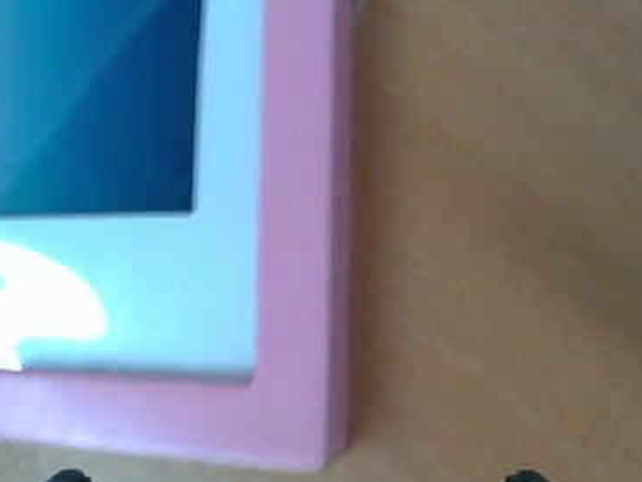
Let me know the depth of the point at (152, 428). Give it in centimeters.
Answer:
18.5 cm, roughly.
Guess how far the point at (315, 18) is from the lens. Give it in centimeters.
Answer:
18.4 cm.
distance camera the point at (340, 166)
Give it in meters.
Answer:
The point at (340, 166) sits about 0.185 m away.
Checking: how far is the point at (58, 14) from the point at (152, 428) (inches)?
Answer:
~5.2 in
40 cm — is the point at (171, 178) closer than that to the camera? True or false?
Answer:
True
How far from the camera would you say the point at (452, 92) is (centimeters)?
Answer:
The camera is 18.8 cm from the point at (452, 92).
